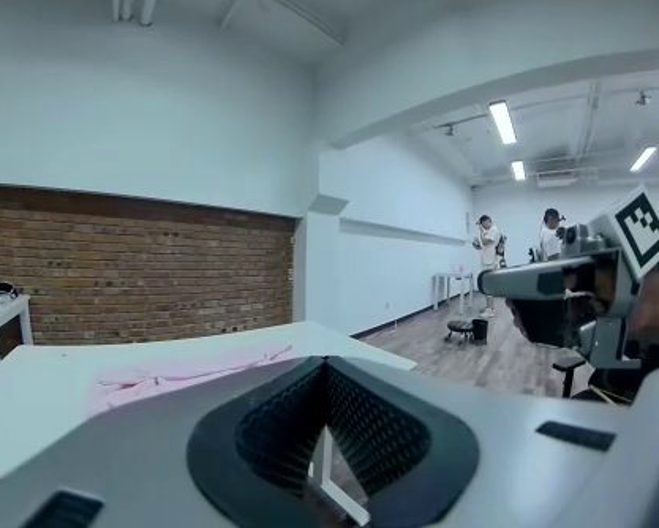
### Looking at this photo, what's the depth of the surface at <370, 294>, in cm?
It's roughly 314.3 centimeters from the lens.

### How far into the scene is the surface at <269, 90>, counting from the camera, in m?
I'd say 1.780 meters.

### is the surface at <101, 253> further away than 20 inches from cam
Yep.

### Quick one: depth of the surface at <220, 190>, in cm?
About 161.1 centimeters from the camera.

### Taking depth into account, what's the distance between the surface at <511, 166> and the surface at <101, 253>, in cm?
Roughly 711.9 centimeters in a straight line.

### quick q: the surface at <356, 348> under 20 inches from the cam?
Nope.

